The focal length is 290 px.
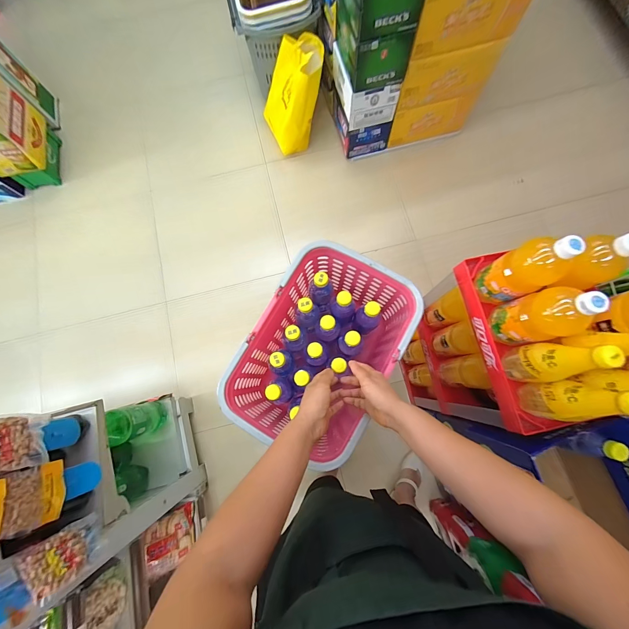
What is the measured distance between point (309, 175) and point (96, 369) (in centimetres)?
142.2

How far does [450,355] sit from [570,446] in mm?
306

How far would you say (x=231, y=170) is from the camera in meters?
1.497

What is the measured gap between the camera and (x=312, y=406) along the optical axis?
1.480ft

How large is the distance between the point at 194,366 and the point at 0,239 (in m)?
1.228

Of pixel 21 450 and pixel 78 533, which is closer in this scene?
pixel 21 450

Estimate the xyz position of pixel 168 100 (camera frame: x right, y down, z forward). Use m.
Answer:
(-0.834, -1.224, 1.686)

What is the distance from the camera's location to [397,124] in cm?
132.4

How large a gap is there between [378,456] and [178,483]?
74.6cm

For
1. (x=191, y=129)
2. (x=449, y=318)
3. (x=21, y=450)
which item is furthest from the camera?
(x=191, y=129)

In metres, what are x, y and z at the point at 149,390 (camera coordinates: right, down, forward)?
(-0.784, 0.362, 1.399)

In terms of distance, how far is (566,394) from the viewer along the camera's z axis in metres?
0.454

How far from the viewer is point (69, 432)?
0.666 meters

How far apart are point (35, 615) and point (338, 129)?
1799mm

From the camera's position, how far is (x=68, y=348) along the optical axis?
139.9cm

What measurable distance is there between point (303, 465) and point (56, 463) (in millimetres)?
517

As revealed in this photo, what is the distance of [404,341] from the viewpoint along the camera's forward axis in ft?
1.924

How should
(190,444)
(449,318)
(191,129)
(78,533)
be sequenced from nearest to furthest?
(78,533)
(449,318)
(190,444)
(191,129)

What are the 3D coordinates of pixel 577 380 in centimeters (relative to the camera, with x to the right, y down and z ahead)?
(44.4, 11.1, 49.7)

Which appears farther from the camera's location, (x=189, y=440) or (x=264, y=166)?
(x=264, y=166)

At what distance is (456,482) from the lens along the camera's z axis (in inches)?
13.68

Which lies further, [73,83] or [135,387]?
[73,83]

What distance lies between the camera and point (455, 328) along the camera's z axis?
0.754m
